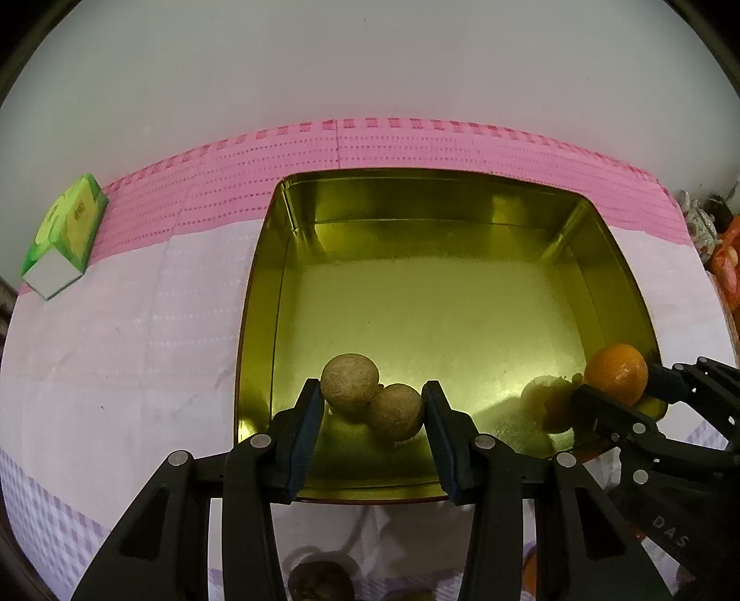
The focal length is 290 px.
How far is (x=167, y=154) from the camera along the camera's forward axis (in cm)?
25.3

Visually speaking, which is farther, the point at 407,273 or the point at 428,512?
the point at 407,273

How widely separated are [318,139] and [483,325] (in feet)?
0.794

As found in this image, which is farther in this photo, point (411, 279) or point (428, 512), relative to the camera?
point (411, 279)

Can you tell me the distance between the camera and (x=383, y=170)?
159mm

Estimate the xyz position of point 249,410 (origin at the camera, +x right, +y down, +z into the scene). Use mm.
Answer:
(-51, 40, 105)

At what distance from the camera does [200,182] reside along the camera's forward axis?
0.758 ft

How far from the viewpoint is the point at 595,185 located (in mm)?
252

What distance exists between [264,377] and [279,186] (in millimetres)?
109

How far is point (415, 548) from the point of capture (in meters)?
0.109

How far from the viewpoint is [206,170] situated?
9.39 inches

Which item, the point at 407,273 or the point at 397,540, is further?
the point at 407,273

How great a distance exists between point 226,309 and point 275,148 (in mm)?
188

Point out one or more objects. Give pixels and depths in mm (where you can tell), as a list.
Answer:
- square gold metal tray [440,199]: 178 mm
- green tissue box [65,236]

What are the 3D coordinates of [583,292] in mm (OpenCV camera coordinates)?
(167, -16, 179)

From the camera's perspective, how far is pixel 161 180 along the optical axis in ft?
0.785

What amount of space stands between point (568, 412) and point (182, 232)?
324 mm

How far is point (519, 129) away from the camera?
28.3 centimetres
